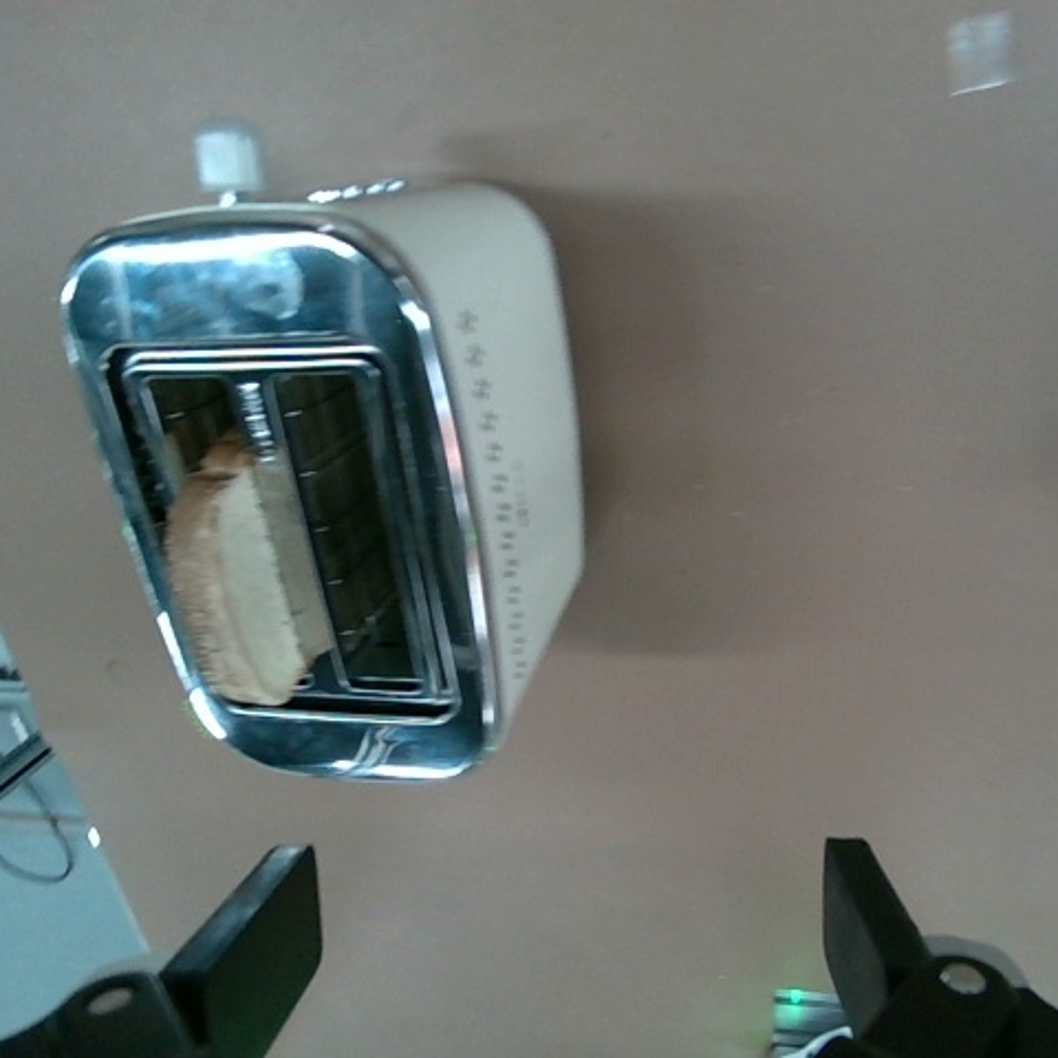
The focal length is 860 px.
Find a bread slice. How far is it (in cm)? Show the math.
Position in the image: (239, 560)
Opposite edges: (211, 450), (274, 704)
Size in the image = √((274 - 211)² + (704 - 450)²) = 262 px
Real size ≈ 10.2 cm
Depth = focal length × real size / size in the image = 860 × 10.2 / 262 = 33.5 cm
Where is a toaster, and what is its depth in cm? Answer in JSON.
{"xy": [362, 331], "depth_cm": 29.4}
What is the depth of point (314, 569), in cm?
35.0
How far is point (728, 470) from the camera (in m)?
0.49
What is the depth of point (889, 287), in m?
0.43
